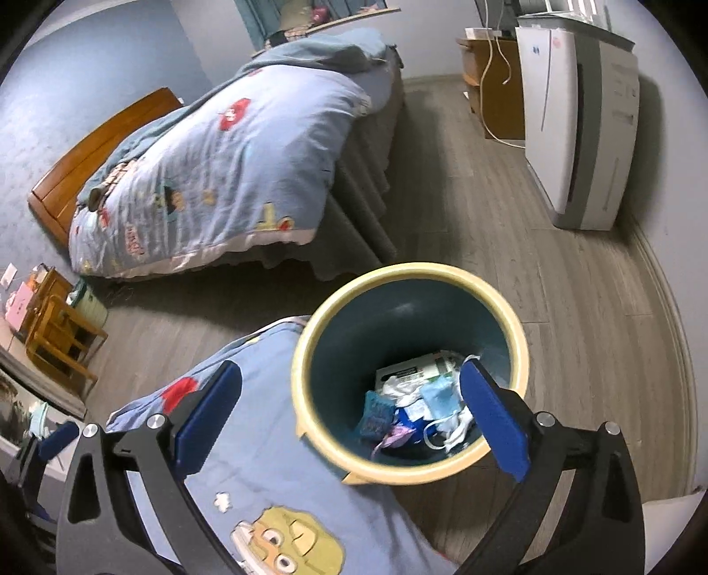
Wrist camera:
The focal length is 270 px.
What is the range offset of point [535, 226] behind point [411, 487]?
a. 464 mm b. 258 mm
b
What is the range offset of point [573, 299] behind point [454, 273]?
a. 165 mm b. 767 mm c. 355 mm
a
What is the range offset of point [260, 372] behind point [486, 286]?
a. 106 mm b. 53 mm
b
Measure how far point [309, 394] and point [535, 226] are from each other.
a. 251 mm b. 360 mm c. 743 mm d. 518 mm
c
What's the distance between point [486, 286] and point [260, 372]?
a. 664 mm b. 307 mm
b
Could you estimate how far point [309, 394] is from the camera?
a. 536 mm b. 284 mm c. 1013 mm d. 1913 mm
b
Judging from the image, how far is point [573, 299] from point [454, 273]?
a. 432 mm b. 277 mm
a
